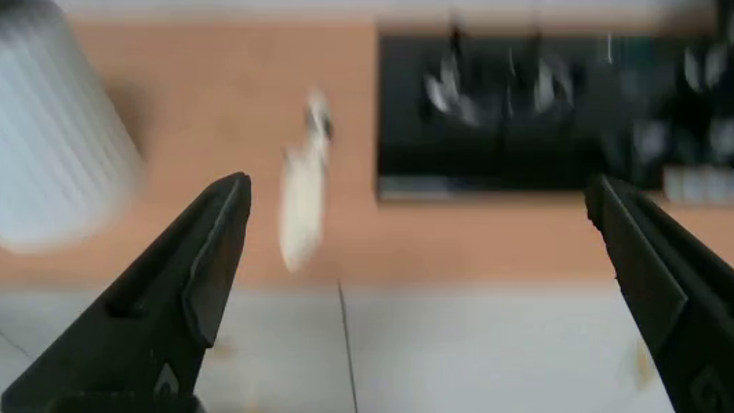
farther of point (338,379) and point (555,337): point (338,379)
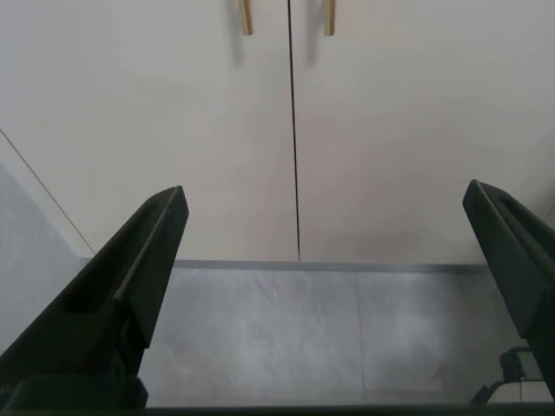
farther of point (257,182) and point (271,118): point (257,182)
